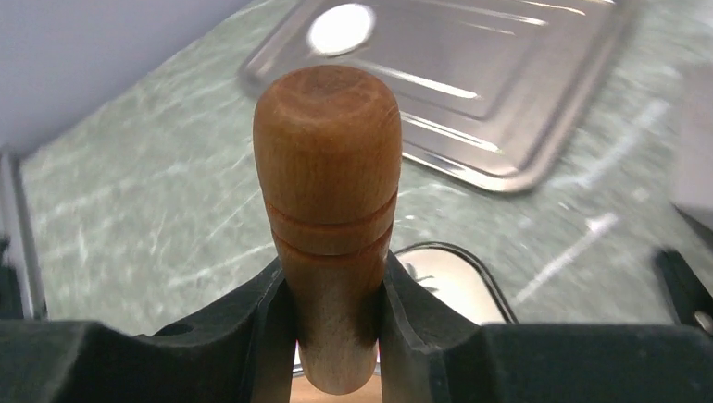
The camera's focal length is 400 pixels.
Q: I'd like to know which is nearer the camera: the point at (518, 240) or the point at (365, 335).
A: The point at (365, 335).
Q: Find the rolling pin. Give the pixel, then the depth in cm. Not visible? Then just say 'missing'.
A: (328, 153), 7.0 centimeters
